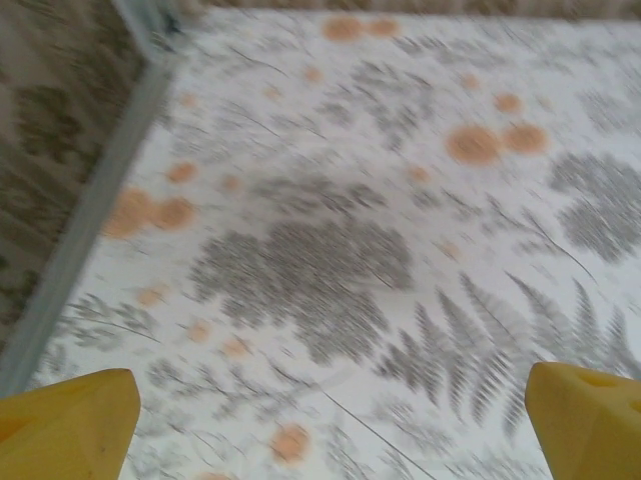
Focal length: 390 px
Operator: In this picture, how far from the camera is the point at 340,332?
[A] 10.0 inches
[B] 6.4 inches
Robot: A
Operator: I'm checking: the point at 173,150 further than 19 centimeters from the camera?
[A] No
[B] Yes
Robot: B
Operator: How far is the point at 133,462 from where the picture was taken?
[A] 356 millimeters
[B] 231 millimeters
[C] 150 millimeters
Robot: B
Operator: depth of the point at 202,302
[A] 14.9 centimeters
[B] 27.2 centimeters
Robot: B
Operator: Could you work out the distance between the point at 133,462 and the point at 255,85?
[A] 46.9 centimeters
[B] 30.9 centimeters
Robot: B
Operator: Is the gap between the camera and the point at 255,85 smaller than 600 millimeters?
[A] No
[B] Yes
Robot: B
